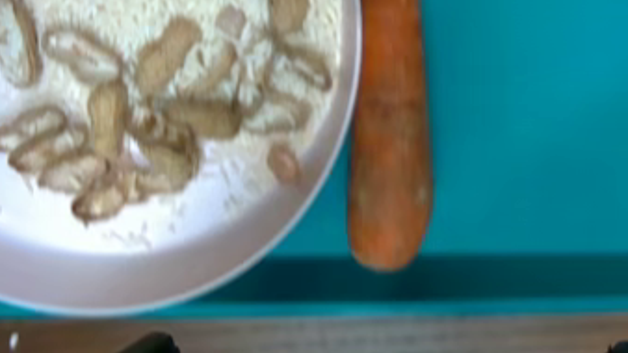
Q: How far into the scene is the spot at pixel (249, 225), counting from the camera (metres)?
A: Roughly 0.210 m.
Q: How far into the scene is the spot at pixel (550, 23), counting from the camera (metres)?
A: Roughly 0.188 m.
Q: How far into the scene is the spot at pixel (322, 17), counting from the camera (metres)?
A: Roughly 0.188 m.
